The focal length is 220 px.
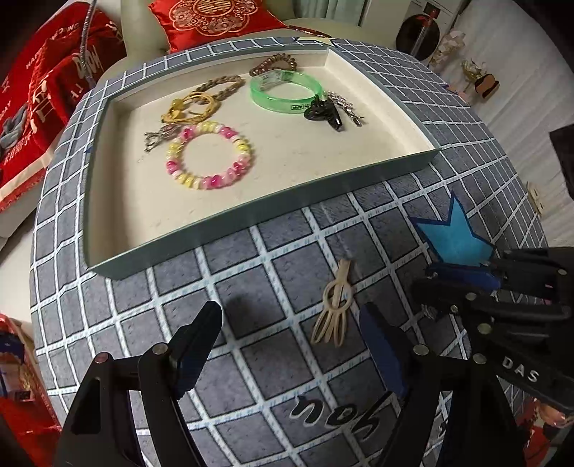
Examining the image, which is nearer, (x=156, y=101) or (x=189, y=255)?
(x=189, y=255)

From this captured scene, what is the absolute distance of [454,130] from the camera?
0.778 ft

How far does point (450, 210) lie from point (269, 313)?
196 millimetres

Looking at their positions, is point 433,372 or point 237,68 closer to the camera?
point 433,372

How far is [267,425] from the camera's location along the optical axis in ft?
0.347

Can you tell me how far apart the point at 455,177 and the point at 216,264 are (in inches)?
10.34

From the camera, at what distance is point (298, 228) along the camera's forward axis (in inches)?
5.95

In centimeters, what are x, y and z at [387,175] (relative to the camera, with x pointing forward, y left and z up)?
(16.4, -8.1, 5.8)

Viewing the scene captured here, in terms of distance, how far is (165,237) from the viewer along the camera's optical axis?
0.106 meters

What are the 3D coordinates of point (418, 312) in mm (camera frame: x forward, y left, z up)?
(141, -97, -50)

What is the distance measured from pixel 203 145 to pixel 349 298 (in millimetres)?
164

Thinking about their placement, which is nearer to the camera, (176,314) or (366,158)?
(176,314)

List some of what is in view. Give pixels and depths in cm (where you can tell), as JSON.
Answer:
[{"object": "tray", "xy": [250, 220], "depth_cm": 13.7}, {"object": "beige hair clip", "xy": [334, 313], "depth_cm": 13.2}, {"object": "pink-yellow bead bracelet", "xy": [210, 155]}, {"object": "green bangle", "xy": [283, 90]}]

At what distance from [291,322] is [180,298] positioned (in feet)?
0.237

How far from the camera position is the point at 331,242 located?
0.151 metres

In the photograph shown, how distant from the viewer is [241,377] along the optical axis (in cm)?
11.6

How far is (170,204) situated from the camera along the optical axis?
14.4 centimetres

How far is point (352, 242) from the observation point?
0.152 meters
